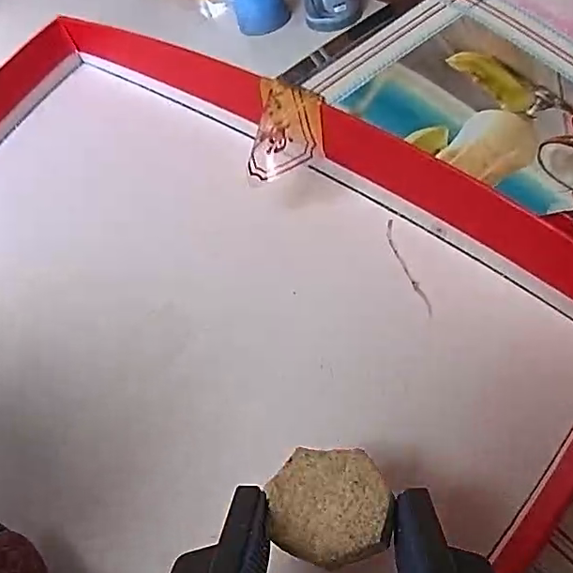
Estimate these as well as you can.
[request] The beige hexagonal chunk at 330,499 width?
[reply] Roughly 1.0 inches.
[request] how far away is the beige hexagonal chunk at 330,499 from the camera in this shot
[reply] I'd say 4.5 inches.
